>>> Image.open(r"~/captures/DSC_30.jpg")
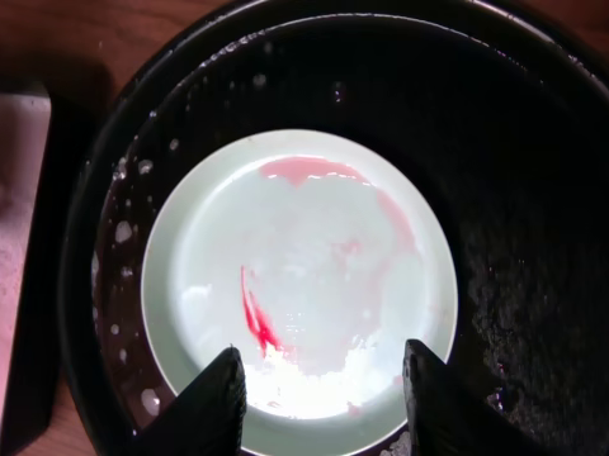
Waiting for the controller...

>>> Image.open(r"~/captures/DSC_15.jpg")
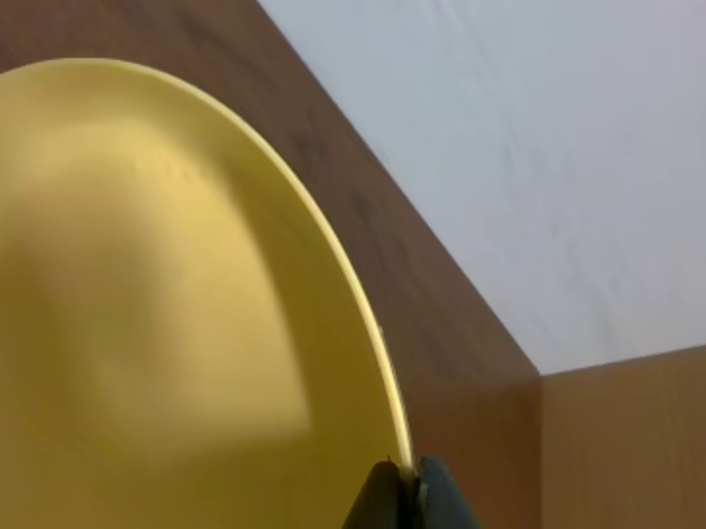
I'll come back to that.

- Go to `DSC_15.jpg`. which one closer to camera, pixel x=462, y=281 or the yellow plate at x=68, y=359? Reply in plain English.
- Pretty sure it's the yellow plate at x=68, y=359.
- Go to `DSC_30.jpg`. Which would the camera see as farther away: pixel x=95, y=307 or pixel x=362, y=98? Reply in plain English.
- Farther: pixel x=95, y=307
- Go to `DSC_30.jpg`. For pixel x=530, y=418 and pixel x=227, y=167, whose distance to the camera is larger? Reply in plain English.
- Pixel x=227, y=167 is deeper.
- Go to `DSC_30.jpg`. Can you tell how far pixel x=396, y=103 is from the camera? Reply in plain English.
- The depth is 23.5cm.
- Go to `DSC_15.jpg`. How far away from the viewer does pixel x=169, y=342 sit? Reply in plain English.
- The depth is 14.4cm.
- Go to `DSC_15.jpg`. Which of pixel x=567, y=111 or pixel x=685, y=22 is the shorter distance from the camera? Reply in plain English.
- Going with pixel x=685, y=22.
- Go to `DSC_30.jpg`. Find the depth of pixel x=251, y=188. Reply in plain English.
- I'd say 25.5cm.
